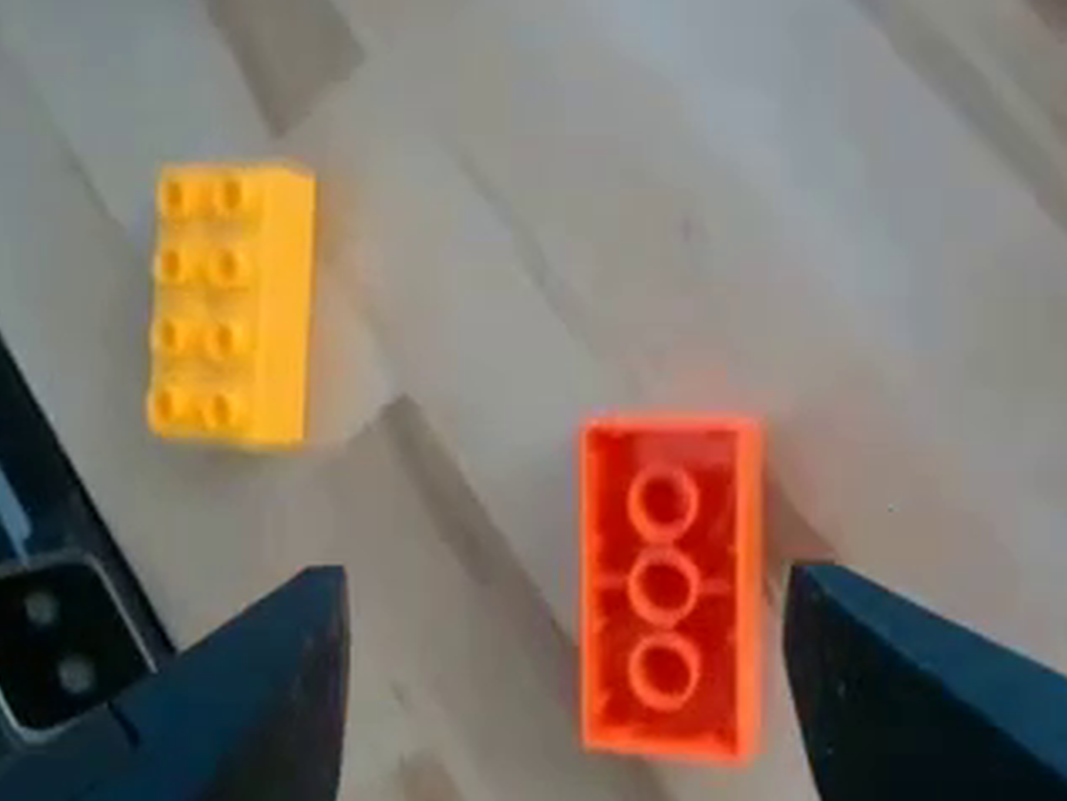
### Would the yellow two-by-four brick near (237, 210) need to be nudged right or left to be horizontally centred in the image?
right

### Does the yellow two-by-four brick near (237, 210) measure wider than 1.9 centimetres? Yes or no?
yes

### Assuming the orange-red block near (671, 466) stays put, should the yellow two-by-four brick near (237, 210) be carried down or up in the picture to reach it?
down

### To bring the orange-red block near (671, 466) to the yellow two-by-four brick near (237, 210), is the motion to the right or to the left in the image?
left

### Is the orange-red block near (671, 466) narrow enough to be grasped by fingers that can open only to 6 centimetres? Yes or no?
yes

